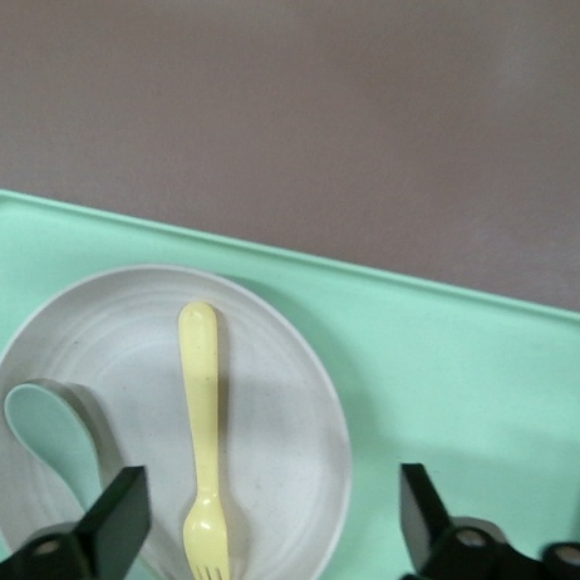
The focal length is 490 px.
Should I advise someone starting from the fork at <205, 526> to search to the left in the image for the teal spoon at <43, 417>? yes
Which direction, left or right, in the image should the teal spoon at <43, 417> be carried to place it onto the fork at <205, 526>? right
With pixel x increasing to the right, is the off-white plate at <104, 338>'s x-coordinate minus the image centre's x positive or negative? negative
